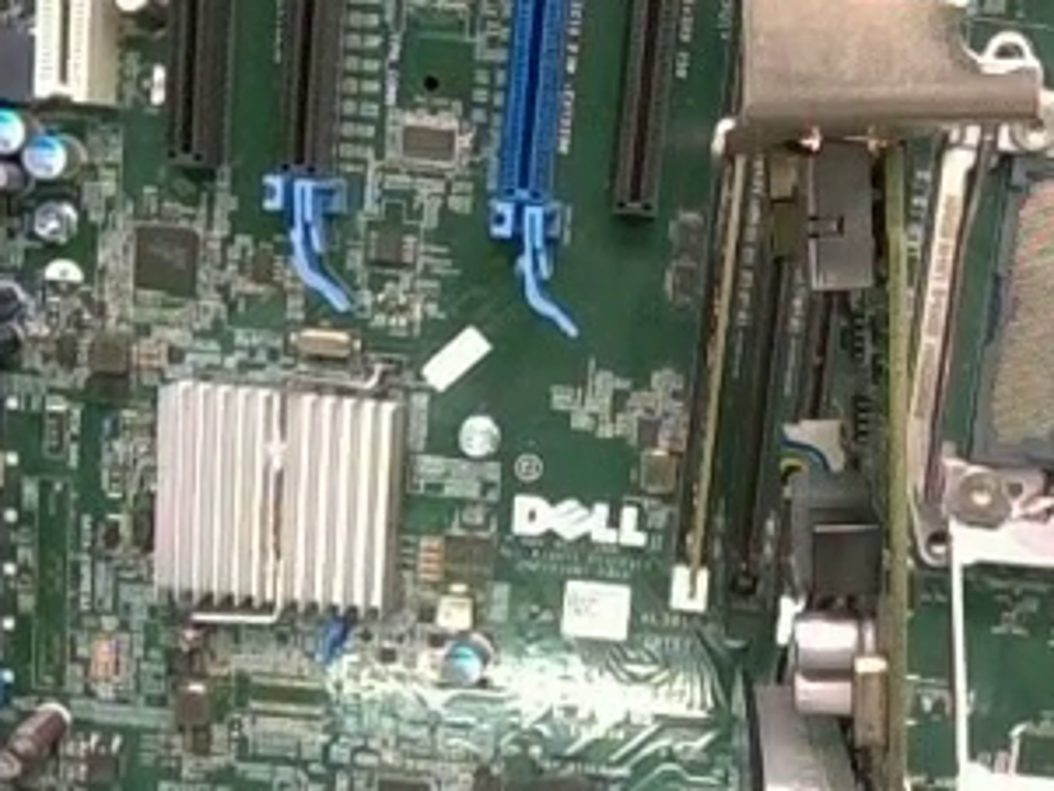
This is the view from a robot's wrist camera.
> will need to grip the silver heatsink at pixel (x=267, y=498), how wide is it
Roughly 4.6 cm.
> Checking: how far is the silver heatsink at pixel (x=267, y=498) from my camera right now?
It's about 26.4 cm away.
